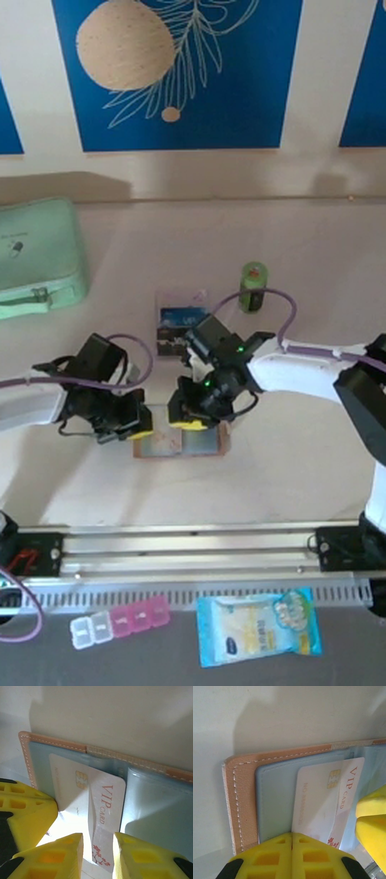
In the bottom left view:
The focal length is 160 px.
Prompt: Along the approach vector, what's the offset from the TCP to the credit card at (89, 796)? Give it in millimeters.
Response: About 18 mm

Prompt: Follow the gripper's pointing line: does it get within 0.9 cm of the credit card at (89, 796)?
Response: No

